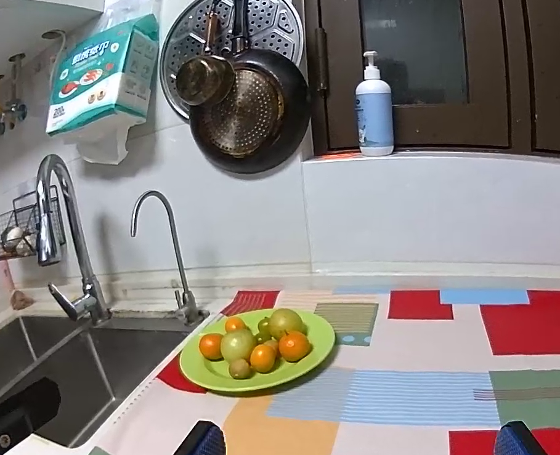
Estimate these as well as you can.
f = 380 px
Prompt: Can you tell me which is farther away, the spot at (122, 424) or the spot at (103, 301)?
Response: spot at (103, 301)

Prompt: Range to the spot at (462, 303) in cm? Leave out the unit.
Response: 56.7

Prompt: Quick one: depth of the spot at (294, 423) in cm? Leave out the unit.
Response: 36.0

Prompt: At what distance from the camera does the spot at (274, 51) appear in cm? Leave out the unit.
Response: 61.9

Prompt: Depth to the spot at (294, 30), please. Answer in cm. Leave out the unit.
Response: 61.0

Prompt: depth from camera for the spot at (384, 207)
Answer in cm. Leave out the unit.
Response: 63.5

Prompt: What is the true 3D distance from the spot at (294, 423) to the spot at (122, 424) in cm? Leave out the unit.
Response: 20.8

